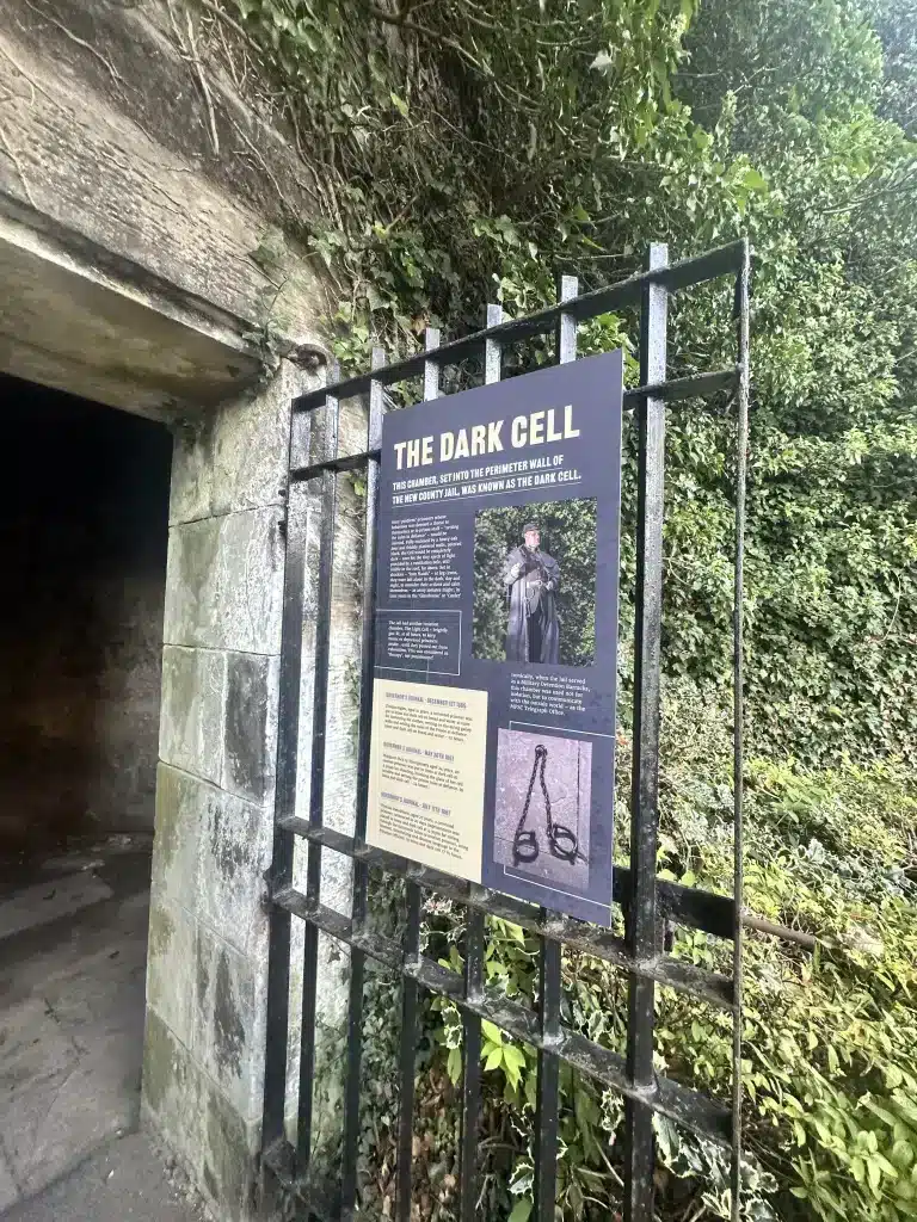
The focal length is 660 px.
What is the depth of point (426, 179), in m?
1.72
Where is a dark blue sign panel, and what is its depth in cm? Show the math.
Position in the image: (500, 634)
Endpoints: (496, 883), (510, 380)
Apparent size = sqrt((510 - 496)^2 + (883 - 380)^2) = 503 px
Physical size ≈ 80.9 cm
Depth = focal length * physical size / apparent size = 660 * 80.9 / 503 = 106.2 cm
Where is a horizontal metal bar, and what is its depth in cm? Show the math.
Position in the image: (523, 1024)
Endpoints: (277, 896), (728, 1130)
Apparent size = sqrt((728 - 277)^2 + (1130 - 896)^2) = 508 px
Physical size ≈ 79.2 cm
Depth = focal length * physical size / apparent size = 660 * 79.2 / 508 = 102.9 cm
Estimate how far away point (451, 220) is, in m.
1.79
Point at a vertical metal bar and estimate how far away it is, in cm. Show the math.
Position in the image: (314, 794)
Endpoints: (302, 1172), (333, 365)
Apparent size = sqrt((333 - 302)^2 + (1172 - 365)^2) = 808 px
Physical size ≈ 167.0 cm
Depth = focal length * physical size / apparent size = 660 * 167.0 / 808 = 136.4 cm
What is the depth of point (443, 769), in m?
1.14
